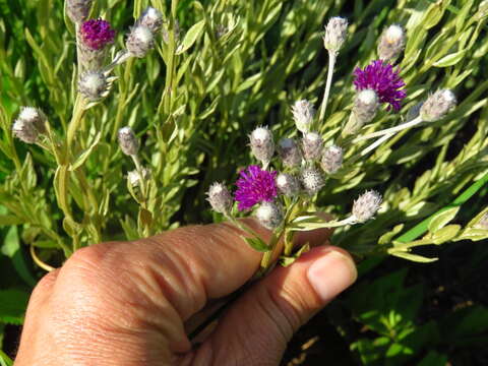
Along its longest axis, how long is the purple flower at x=381, y=82?
=> 20 millimetres
I'd like to know the distance between the fuzzy flower bud at x=362, y=111 and the green leaf at x=413, y=257.
A: 24 millimetres
B: 39 millimetres
C: 14 millimetres
D: 66 millimetres
=> D
Sanity check: how long is the fuzzy flower bud at x=362, y=111 really?
=> 18 millimetres
Work out how far the bunch of picked flowers at x=317, y=156 is from the camera's viewpoint.
A: 280 millimetres
B: 176 millimetres
C: 716 millimetres
D: 448 millimetres
=> A
